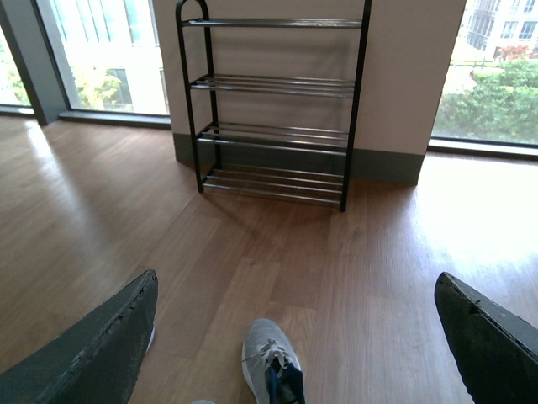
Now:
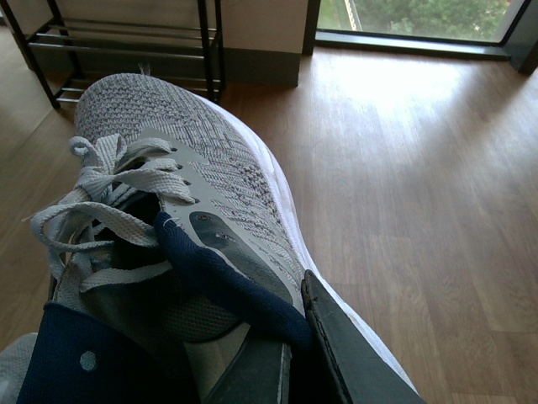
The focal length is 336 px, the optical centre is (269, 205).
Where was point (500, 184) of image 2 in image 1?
out of view
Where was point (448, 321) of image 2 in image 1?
out of view
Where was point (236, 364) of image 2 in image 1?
on the gripper
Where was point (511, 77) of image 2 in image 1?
out of view
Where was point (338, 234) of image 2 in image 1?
hidden
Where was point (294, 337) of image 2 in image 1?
on the gripper
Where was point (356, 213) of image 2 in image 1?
hidden
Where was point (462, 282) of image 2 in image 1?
out of view
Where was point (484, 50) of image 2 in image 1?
out of view
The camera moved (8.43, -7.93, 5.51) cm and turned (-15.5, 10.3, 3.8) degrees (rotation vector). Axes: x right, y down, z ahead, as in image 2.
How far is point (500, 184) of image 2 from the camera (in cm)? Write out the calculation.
Match in image 1: out of view, so can't triangulate
Depth by eye ≈ 90.6 cm
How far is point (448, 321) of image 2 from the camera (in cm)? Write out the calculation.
Match in image 1: out of view, so can't triangulate
Depth by eye ≈ 64.3 cm
